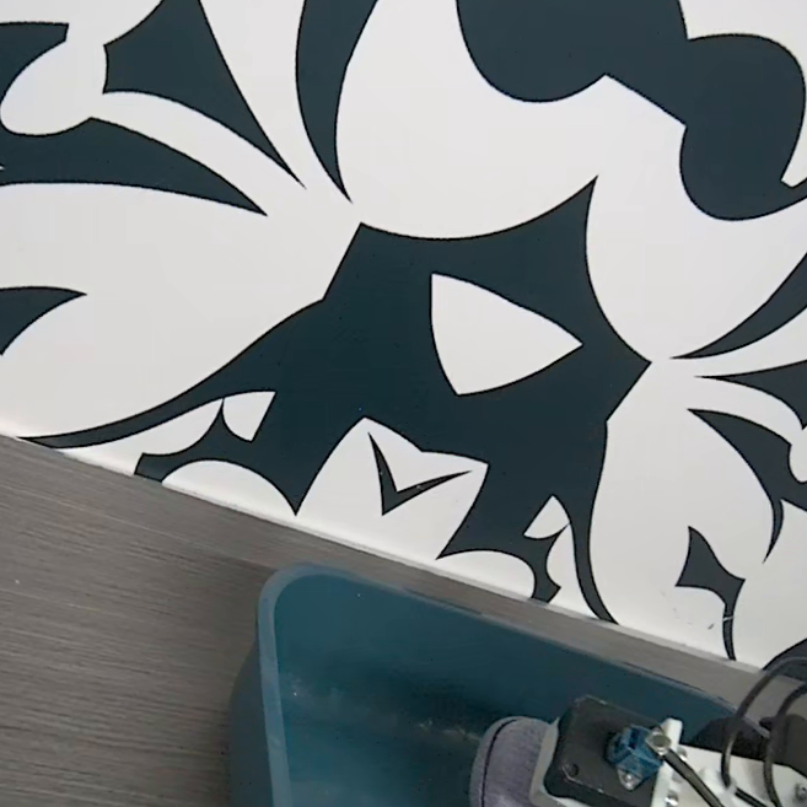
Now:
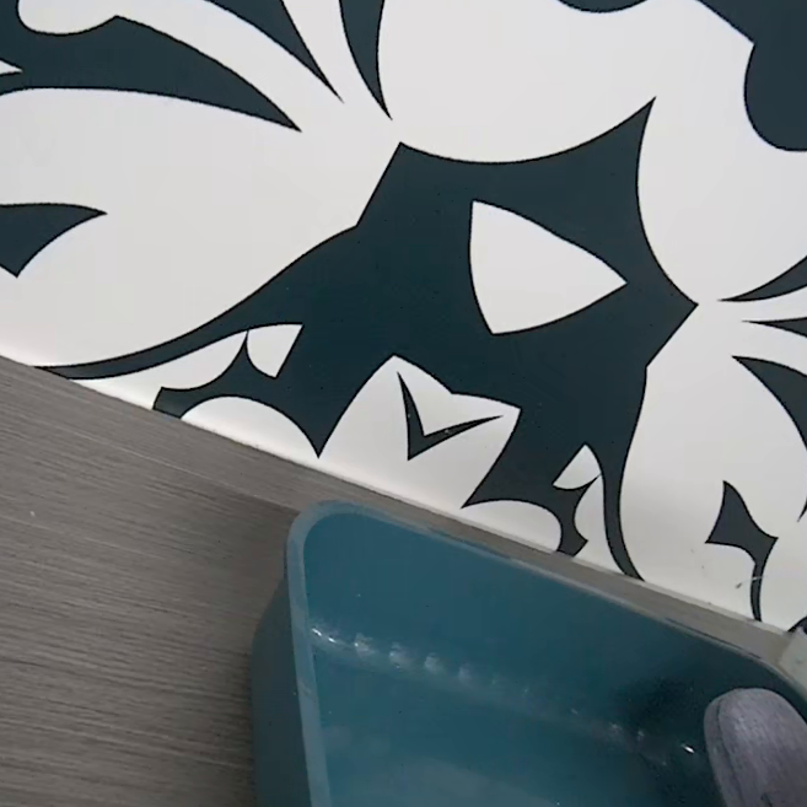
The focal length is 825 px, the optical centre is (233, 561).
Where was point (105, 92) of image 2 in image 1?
[82, 186]
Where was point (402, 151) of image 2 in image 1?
[363, 231]
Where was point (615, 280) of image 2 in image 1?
[572, 342]
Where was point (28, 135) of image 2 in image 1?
[11, 226]
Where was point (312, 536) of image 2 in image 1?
[283, 598]
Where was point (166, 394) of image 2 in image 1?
[146, 460]
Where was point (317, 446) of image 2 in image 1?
[294, 505]
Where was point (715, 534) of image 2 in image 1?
[684, 577]
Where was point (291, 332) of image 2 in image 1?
[265, 398]
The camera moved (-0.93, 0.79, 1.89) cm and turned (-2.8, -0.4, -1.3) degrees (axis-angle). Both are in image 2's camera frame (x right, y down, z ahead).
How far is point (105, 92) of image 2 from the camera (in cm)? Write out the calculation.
Match in image 1: (82, 186)
Lens distortion: small, but non-square pixels can throw off triangulation
Depth by eye ~ 40.1 cm
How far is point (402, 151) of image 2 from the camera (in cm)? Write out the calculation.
Match in image 1: (363, 231)
Lens distortion: small, but non-square pixels can throw off triangulation
Depth by eye ~ 43.6 cm
